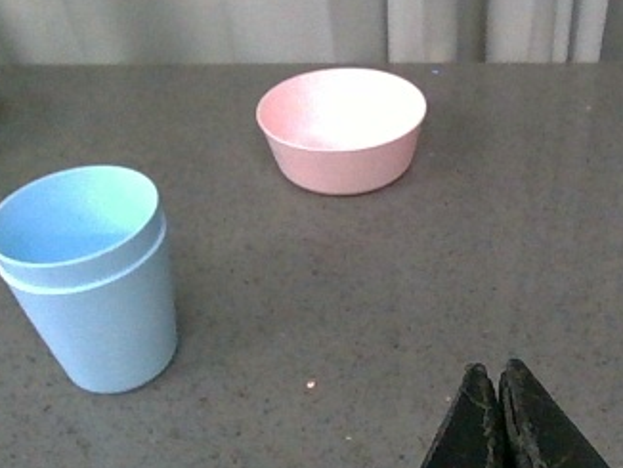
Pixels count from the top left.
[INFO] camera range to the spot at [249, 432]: 14.9 in
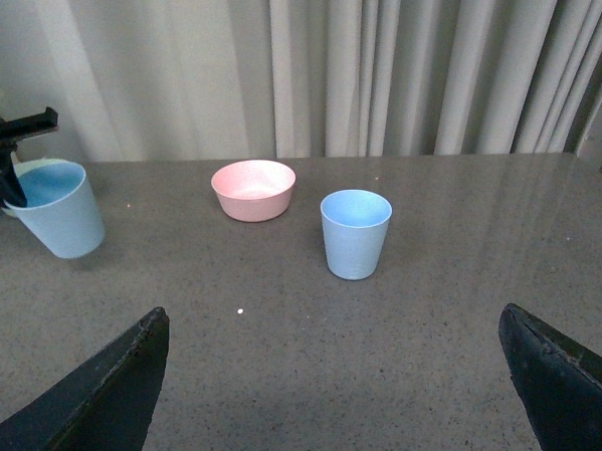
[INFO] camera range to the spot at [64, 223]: 16.6 in
